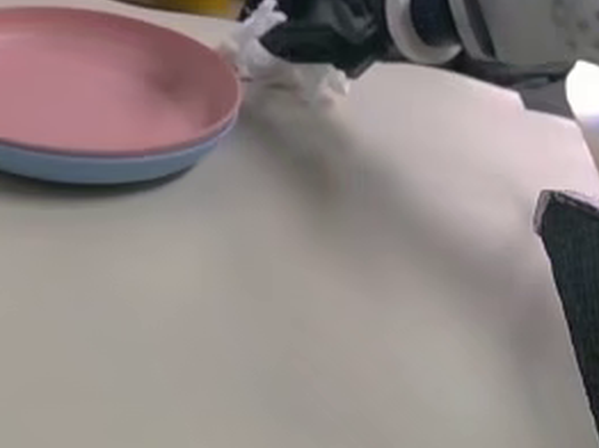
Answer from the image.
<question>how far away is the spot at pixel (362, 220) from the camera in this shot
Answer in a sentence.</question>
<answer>The camera is separated from the spot at pixel (362, 220) by 48 cm.</answer>
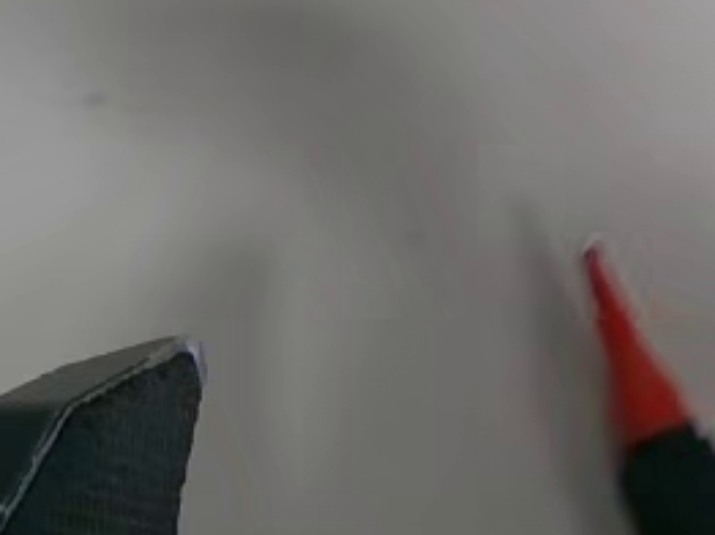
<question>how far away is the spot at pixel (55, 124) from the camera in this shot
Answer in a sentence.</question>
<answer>The camera is separated from the spot at pixel (55, 124) by 15 cm.</answer>
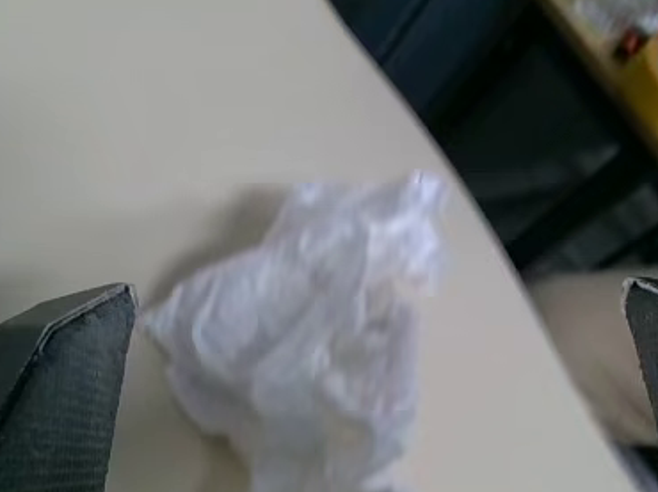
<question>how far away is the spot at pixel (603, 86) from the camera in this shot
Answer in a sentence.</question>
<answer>The camera is separated from the spot at pixel (603, 86) by 84 cm.</answer>
